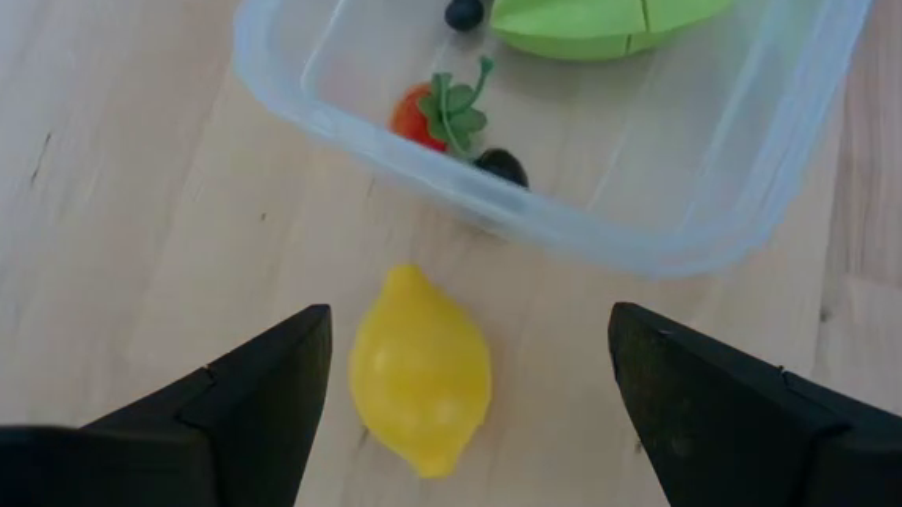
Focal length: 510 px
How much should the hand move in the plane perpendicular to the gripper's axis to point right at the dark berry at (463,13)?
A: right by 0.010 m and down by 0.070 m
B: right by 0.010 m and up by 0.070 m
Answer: B
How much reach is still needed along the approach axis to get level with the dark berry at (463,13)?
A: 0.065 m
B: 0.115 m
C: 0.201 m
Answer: B
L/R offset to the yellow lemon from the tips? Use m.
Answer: Left by 0.007 m.
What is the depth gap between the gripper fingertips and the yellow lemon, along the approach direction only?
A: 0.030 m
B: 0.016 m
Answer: A
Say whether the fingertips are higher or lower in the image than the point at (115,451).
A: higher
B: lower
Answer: A
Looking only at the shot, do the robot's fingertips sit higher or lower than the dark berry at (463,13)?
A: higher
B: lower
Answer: B
